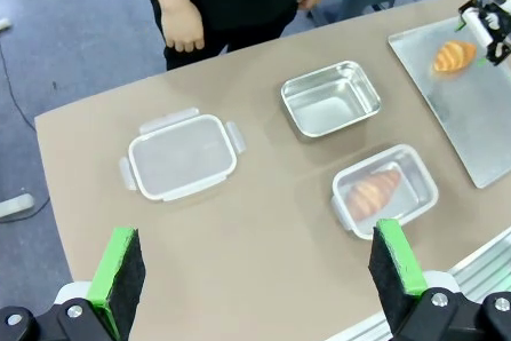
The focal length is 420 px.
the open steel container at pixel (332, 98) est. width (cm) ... 17.7
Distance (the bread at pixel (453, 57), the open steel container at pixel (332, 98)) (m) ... 0.322
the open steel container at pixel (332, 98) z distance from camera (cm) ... 85.9
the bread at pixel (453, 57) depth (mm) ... 894
